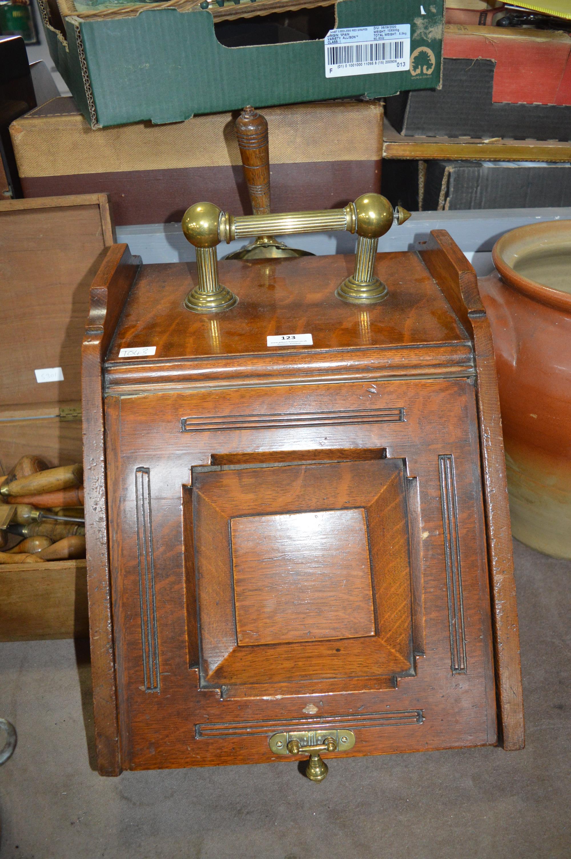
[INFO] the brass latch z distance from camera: 29.0 inches
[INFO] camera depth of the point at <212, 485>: 29.6 inches
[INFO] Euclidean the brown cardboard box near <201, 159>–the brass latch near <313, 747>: 24.4 inches
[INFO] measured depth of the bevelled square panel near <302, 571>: 29.5 inches
